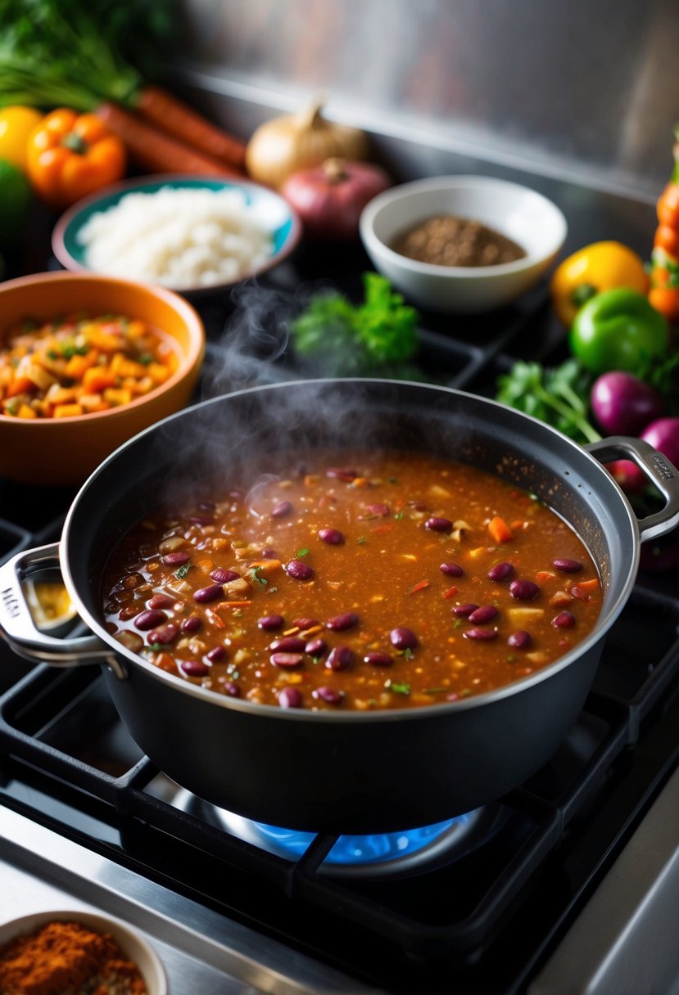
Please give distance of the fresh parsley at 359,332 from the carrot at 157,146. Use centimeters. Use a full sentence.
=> The actual distance between the fresh parsley at 359,332 and the carrot at 157,146 is close to 30.3 cm.
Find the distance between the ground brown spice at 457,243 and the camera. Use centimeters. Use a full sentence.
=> Measured from the camera, the ground brown spice at 457,243 is 106.6 cm away.
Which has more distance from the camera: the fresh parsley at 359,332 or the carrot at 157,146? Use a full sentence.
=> Between the carrot at 157,146 and the fresh parsley at 359,332, the object deeper in the scene is the carrot.
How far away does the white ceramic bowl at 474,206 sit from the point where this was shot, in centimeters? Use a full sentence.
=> Along the camera's viewing axis, the white ceramic bowl at 474,206 is 110.5 cm out.
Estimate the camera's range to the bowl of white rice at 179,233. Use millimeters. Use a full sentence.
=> The z-distance from the camera to the bowl of white rice at 179,233 is 1077 mm.
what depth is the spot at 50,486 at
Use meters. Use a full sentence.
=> In camera coordinates, the spot at 50,486 has a depth of 0.931 m.
